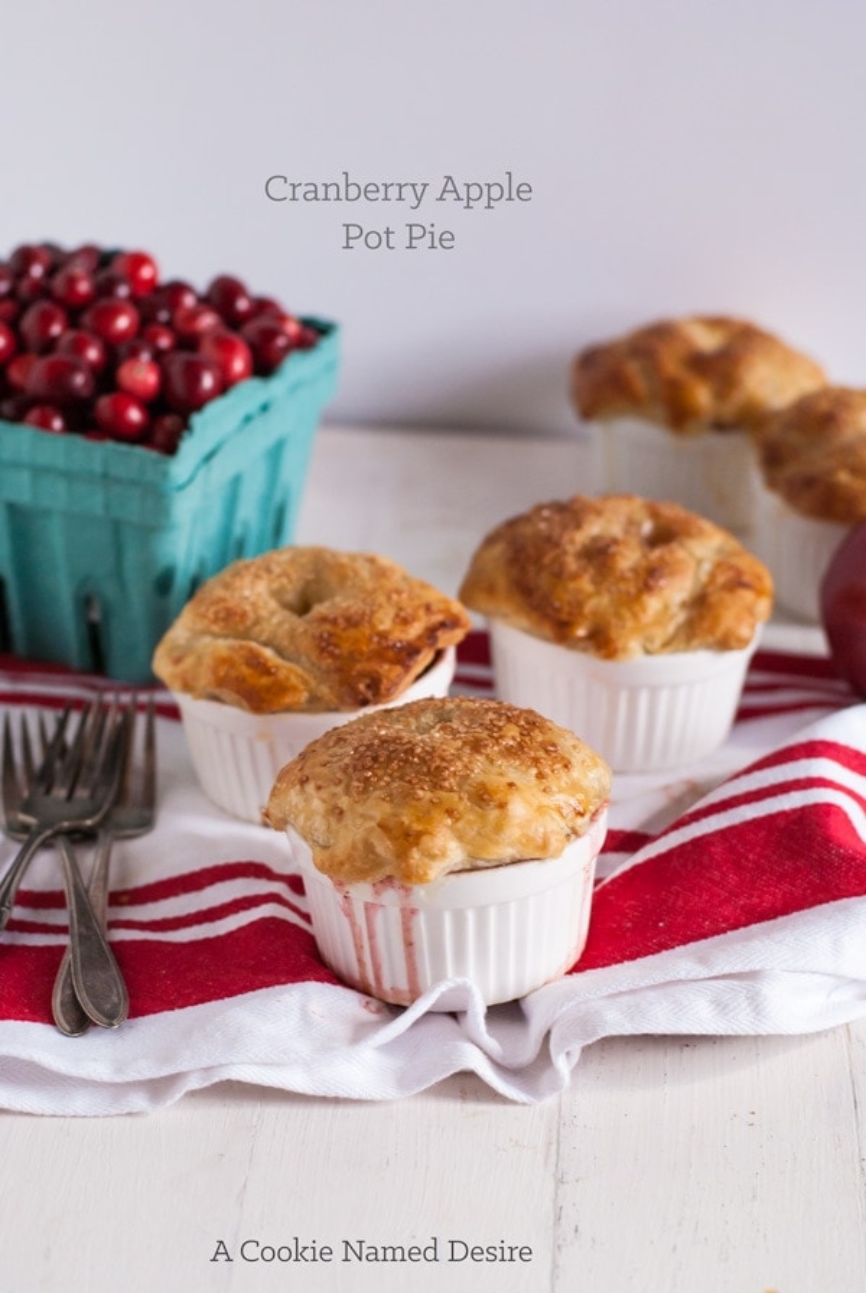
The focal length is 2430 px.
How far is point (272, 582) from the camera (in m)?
0.85
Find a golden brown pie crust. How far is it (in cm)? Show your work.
Pixel: (438, 790)
Opposite edges: (267, 807), (608, 775)
Size in the image = sqrt((608 - 267)^2 + (807 - 775)^2) = 342 px
Physical size: about 10.1 cm
Distance from the camera = focal length * physical size / size in the image = 2430 * 10.1 / 342 = 71.8 cm
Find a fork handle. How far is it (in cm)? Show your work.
Pixel: (64, 976)
Opposite edges: (62, 1032), (108, 830)
Size in the image = sqrt((108 - 62)^2 + (1032 - 830)^2) = 207 px
Physical size: about 6.2 cm
Distance from the camera = focal length * physical size / size in the image = 2430 * 6.2 / 207 = 72.8 cm
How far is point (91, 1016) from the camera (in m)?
0.72
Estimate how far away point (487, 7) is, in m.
1.05
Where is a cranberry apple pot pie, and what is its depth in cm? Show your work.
Pixel: (445, 847)
Opposite edges: (266, 818), (592, 862)
Size in the image = sqrt((592 - 266)^2 + (862 - 818)^2) = 329 px
Physical size: about 9.8 cm
Distance from the camera = focal length * physical size / size in the image = 2430 * 9.8 / 329 = 72.4 cm
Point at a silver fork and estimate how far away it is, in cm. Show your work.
Pixel: (111, 829)
Opposite edges: (62, 1031), (152, 699)
Size in the image = sqrt((152 - 62)^2 + (1031 - 699)^2) = 344 px
Physical size: about 11.7 cm
Distance from the camera = focal length * physical size / size in the image = 2430 * 11.7 / 344 = 82.6 cm
